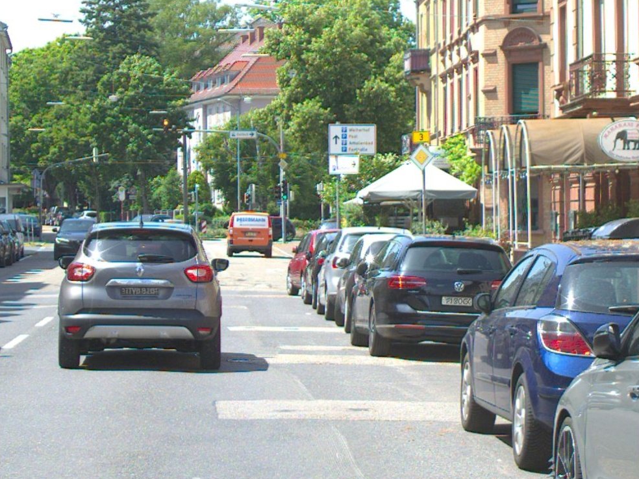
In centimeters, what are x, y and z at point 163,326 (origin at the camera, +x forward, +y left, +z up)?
(2280, 160, -89)

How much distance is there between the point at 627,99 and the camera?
153 ft

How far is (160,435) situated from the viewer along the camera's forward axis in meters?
16.6

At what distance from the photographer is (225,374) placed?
23.2 metres

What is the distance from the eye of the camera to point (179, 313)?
22805mm

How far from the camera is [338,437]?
16.7 m

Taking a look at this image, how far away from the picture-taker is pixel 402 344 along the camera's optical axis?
85.5 feet

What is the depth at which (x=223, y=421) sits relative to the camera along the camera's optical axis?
18.0 metres

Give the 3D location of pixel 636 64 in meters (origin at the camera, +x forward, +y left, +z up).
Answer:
(48.79, -6.88, 3.78)

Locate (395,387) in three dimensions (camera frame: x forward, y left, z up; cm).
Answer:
(2229, -76, -147)

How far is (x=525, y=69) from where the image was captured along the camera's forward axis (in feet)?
234

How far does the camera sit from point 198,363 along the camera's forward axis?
25.3m
